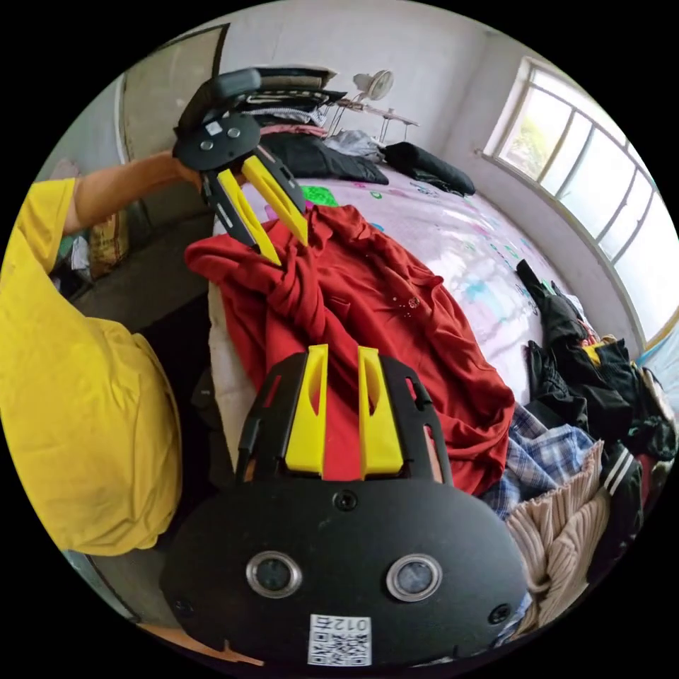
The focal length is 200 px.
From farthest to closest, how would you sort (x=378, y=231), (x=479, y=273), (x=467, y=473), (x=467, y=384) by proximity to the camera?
1. (x=479, y=273)
2. (x=378, y=231)
3. (x=467, y=384)
4. (x=467, y=473)

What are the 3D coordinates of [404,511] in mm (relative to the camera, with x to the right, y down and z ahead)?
(17, 44, 40)

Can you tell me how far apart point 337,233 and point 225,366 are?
0.34 meters

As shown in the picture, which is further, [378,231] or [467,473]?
[378,231]

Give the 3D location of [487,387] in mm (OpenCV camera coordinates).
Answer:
(231, 64, 255)

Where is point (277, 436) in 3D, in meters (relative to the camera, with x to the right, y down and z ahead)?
(-0.023, 0.033, 0.066)

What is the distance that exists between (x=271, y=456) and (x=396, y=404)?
0.05 meters

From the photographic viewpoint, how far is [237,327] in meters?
0.24

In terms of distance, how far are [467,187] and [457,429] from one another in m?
1.70

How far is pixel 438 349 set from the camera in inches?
11.80

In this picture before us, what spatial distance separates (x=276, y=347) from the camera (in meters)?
0.22

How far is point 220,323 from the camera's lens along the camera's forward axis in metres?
0.26

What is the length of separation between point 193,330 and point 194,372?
0.11m

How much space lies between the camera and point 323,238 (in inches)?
14.31

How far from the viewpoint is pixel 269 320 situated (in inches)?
9.39

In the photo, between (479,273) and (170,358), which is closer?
(170,358)

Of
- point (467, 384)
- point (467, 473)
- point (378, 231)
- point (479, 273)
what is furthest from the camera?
point (479, 273)

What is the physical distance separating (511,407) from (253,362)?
394 mm

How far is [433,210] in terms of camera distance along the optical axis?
67.2 centimetres

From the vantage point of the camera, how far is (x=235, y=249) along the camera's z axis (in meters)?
0.28

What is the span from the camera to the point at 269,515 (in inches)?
1.54

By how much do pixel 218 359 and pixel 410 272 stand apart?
15.17 inches

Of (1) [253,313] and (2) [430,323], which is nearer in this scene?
(1) [253,313]
